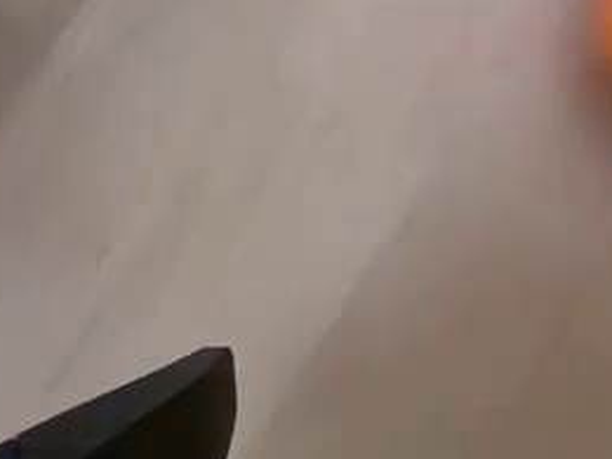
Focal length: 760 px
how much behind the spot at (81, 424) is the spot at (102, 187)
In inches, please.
4.2 inches.
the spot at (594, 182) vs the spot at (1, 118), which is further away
Probably the spot at (1, 118).
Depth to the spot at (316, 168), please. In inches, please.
7.3 inches or so.
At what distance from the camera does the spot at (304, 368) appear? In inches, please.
Looks like 7.2 inches.
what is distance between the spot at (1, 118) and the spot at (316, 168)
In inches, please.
Estimated: 3.1 inches.
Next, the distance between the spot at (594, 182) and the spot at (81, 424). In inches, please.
5.1 inches
